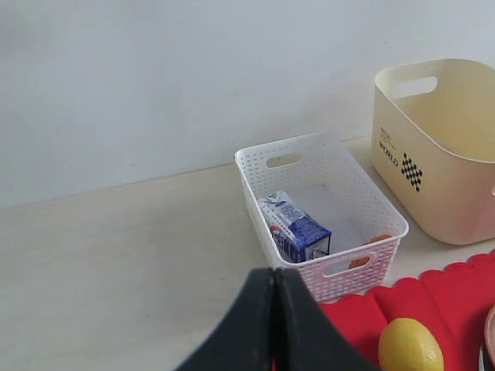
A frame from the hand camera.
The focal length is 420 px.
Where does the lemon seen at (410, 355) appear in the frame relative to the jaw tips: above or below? below
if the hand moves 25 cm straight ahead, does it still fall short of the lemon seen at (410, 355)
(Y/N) N
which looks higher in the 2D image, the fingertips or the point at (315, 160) the point at (315, 160)
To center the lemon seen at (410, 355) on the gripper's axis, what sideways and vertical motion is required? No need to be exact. 12 cm to the right, then 20 cm down
